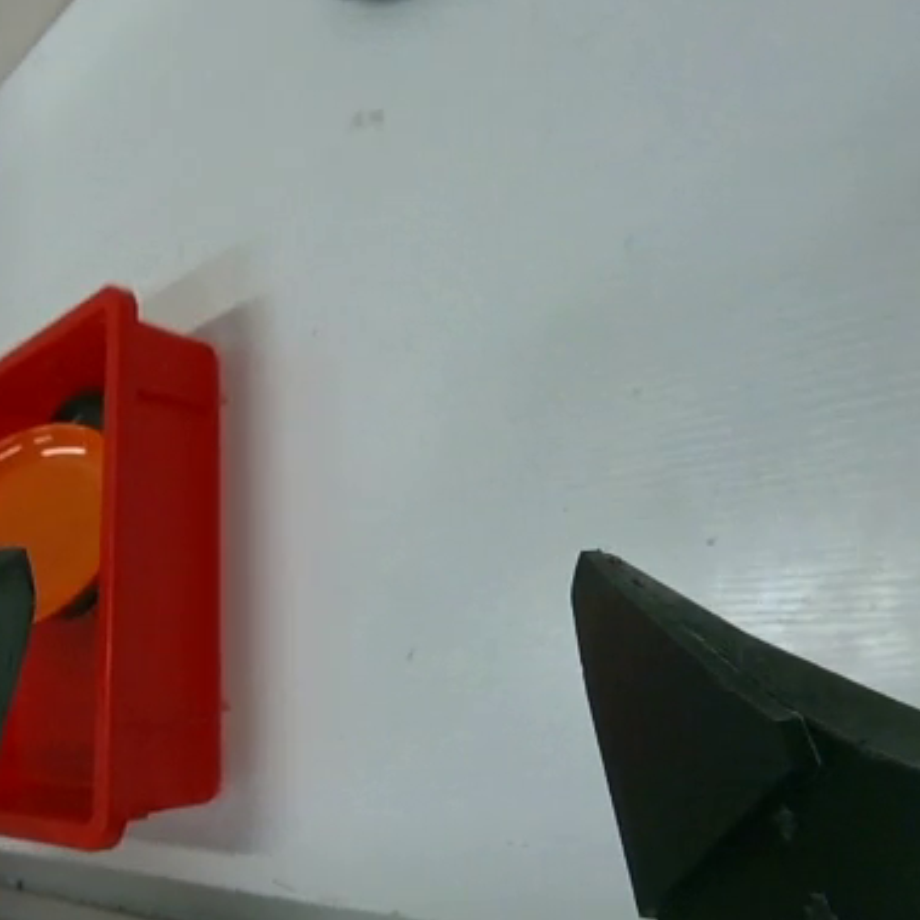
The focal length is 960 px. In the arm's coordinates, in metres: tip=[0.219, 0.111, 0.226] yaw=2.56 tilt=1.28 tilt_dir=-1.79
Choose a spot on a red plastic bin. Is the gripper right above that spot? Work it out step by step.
Red plastic bin: pixel (110, 739)
Going straight down, the gripper lands at: (861, 625)
Offset right in the picture ≈ -0.308 m
Offset up in the picture ≈ -0.043 m
Picture right, in the arm's axes = (cos(yaw), sin(yaw)) = (cos(2.56), sin(2.56)) = (-0.836, 0.549)
Picture up, in the arm's axes = (-sin(yaw), cos(yaw)) = (-0.549, -0.836)
Move = offset right × picture right + offset up × picture up = -0.308 × (-0.836, 0.549) + (-0.043) × (-0.549, -0.836) = (0.281, -0.133) m
Target = tip + move = (0.219, 0.111) + (0.281, -0.133) = (0.500, -0.022) m
Length of the move = √(0.281² + (-0.133)²) = 0.311 m
Lined up (within 0.02 m)? 0.311 ≥ 0.02, so no
